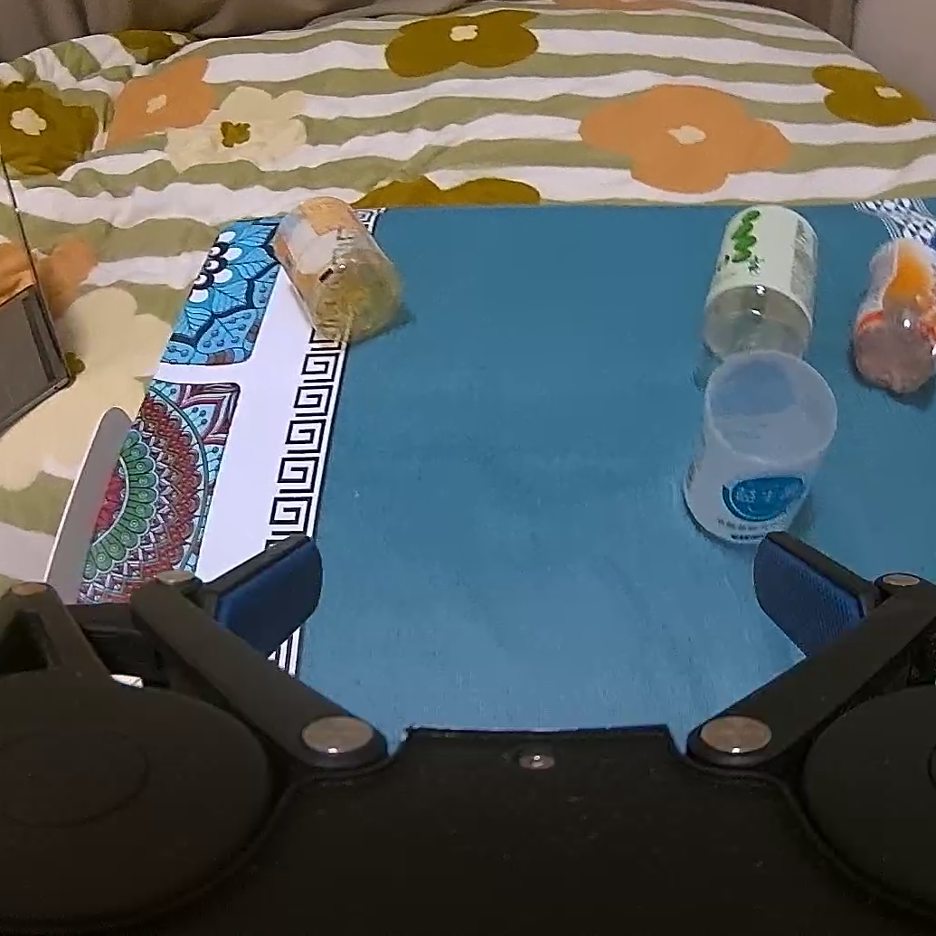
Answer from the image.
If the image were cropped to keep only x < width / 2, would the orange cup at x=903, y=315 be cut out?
yes
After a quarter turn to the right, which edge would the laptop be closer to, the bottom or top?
top
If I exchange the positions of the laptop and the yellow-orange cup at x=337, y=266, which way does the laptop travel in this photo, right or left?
right
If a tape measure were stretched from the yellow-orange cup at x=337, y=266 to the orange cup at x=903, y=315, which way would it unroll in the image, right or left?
right
